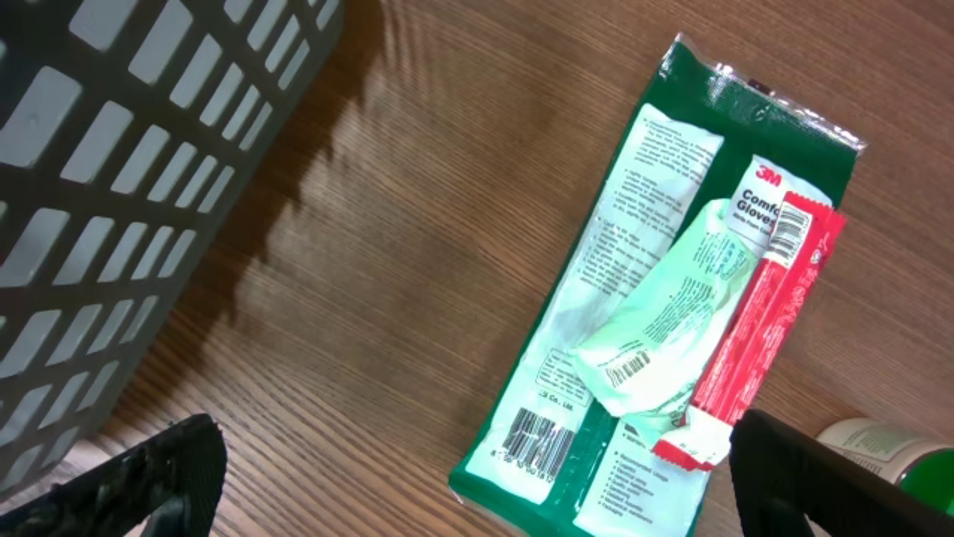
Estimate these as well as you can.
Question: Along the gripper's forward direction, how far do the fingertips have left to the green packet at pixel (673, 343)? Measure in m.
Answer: 0.133m

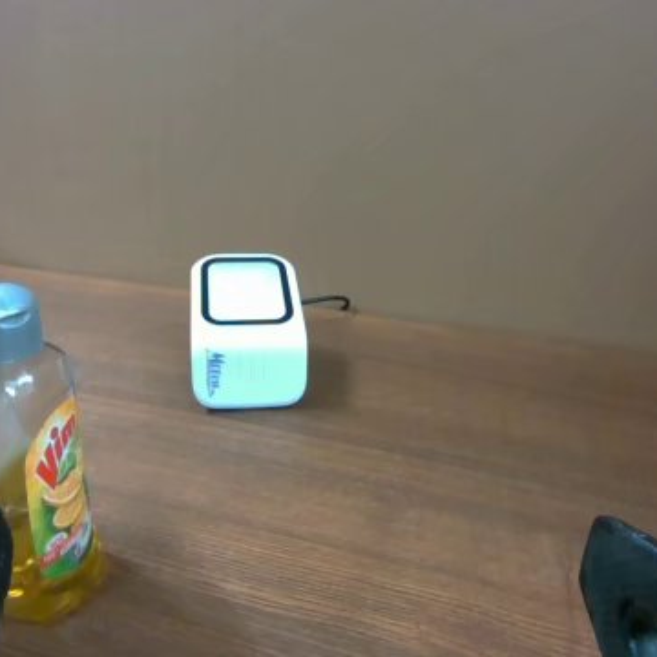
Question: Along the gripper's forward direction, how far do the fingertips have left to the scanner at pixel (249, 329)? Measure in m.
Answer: 0.339m

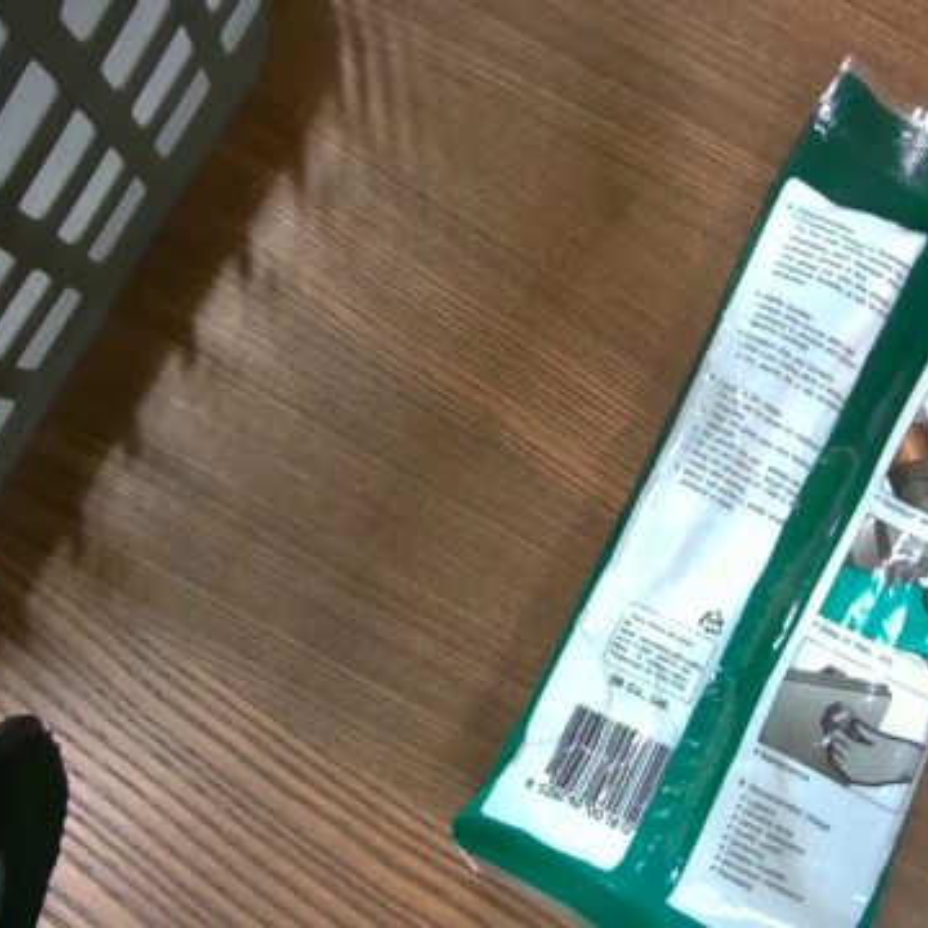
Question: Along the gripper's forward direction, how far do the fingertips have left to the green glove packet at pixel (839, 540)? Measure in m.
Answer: 0.170m

